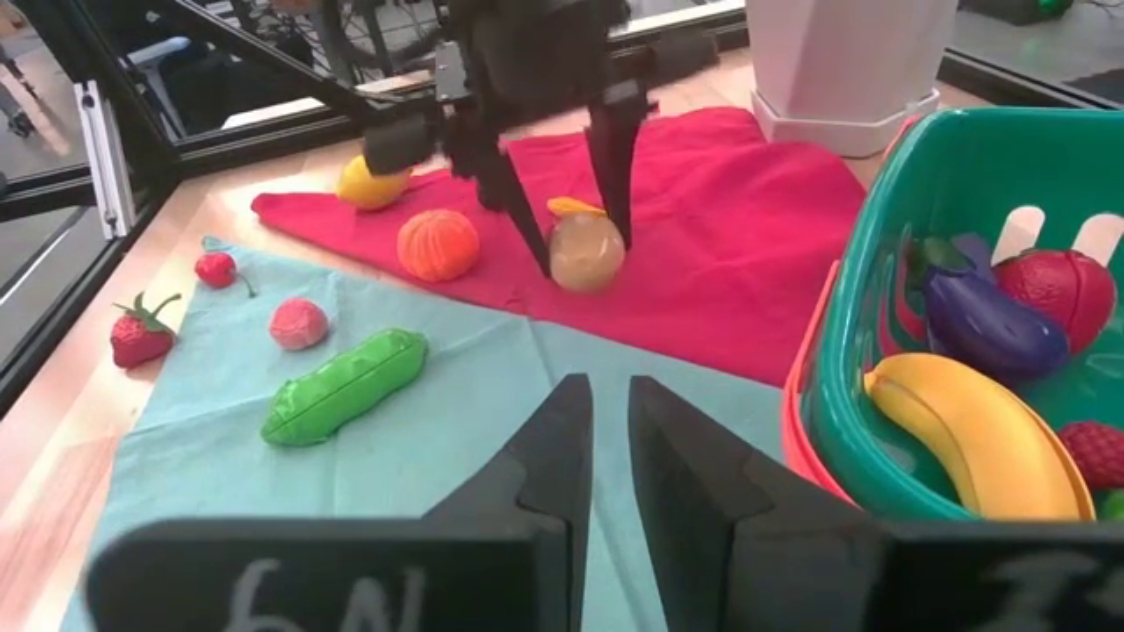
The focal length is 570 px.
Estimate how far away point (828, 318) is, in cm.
15.9
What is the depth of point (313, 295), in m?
0.38
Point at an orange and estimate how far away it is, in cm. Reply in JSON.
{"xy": [438, 244], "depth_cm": 36.2}
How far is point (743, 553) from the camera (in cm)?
5.8
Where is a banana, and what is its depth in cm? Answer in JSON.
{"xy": [965, 436], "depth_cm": 19.8}
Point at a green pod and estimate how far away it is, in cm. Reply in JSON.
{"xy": [345, 385], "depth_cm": 28.4}
